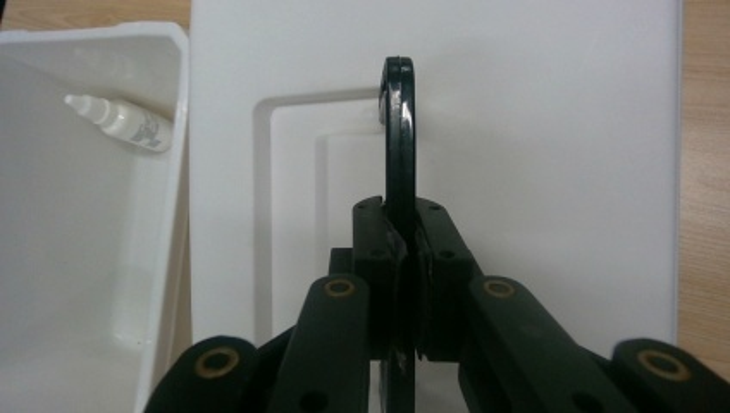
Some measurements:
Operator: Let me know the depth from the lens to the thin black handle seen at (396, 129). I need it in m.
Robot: 0.091m.
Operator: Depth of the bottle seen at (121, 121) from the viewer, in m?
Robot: 0.298m.
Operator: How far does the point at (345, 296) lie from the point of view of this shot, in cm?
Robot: 6.9cm.
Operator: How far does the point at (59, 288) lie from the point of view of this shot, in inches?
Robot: 12.0in.
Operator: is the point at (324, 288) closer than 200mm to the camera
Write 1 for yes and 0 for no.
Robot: 1
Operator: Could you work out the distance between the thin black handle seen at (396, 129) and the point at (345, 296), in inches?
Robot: 1.7in.
